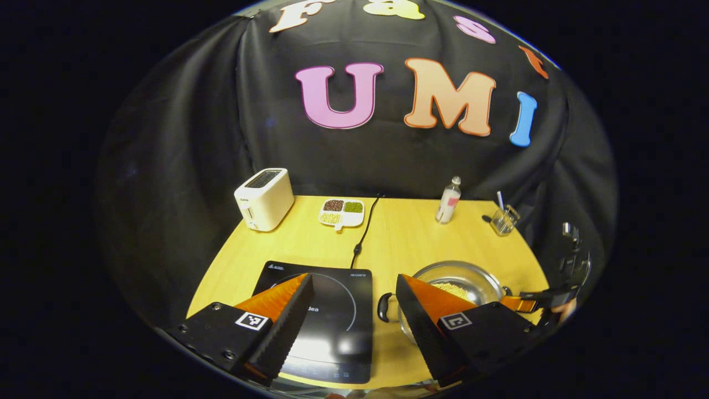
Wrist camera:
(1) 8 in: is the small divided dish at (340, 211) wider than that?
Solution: No
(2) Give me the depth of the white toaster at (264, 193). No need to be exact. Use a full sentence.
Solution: Seen from the camera, the white toaster at (264, 193) lies at a depth of 19 in.
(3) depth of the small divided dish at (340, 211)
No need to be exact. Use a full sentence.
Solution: Along the camera's viewing axis, the small divided dish at (340, 211) is 25 in out.
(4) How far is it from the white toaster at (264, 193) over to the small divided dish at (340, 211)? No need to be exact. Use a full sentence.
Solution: Taking depth into account, the white toaster at (264, 193) and the small divided dish at (340, 211) are 11 in apart.
